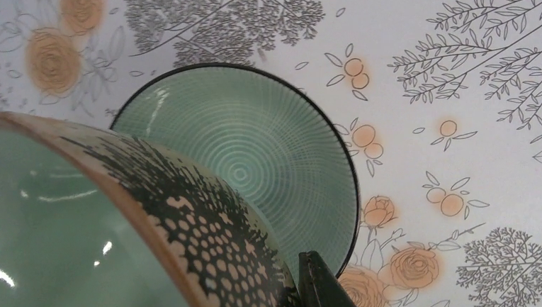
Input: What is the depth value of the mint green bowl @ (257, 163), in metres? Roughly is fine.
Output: 0.17 m
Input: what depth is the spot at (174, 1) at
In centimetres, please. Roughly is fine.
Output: 17 cm
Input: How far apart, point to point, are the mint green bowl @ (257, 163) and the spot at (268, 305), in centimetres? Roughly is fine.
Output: 10 cm
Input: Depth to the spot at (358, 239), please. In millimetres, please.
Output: 179 mm
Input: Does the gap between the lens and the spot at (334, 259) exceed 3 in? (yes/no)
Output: yes
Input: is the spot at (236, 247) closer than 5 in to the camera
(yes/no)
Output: yes
